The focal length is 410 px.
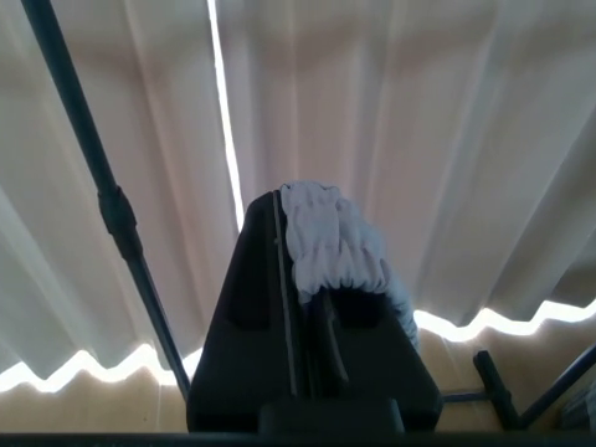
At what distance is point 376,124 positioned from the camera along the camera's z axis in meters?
0.63

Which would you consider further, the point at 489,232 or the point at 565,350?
the point at 565,350

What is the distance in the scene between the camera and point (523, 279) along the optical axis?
100.9 centimetres

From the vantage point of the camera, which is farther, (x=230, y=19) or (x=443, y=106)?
(x=443, y=106)

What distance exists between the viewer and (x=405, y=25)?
52.7 centimetres

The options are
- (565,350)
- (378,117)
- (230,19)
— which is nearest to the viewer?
(230,19)

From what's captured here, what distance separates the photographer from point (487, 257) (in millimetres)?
928

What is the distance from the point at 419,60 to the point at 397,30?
57 mm

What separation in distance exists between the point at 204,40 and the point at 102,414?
39.46 inches

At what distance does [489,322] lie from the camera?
115.9cm

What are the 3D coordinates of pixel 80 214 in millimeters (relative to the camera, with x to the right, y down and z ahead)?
(-384, -17, 674)

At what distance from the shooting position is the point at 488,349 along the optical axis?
1.19 m

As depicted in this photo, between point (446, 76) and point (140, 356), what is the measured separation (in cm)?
99.6

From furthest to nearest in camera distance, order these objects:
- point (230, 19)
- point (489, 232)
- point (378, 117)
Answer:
point (489, 232) → point (378, 117) → point (230, 19)

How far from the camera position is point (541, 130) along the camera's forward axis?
69.5 centimetres

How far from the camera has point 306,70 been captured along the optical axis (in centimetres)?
54.3

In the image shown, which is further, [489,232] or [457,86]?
[489,232]

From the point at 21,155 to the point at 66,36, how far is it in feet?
0.70

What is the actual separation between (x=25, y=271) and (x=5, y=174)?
0.837ft

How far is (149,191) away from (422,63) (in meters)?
0.46

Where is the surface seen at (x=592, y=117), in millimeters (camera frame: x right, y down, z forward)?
(472, -171, 692)

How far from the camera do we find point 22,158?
0.58 m

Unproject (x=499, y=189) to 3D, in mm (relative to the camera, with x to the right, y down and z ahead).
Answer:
(370, -64, 780)
